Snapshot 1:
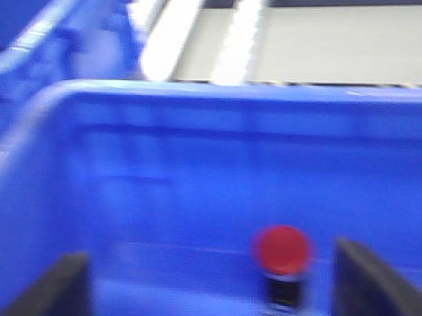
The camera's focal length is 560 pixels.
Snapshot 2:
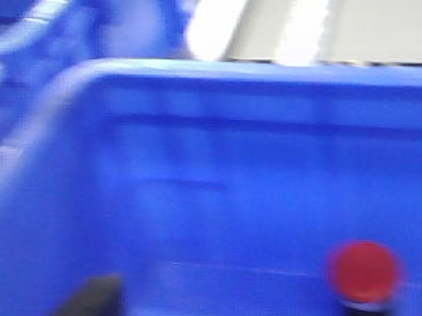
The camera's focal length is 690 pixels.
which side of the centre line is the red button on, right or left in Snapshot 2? Right
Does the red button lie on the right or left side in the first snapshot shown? Right
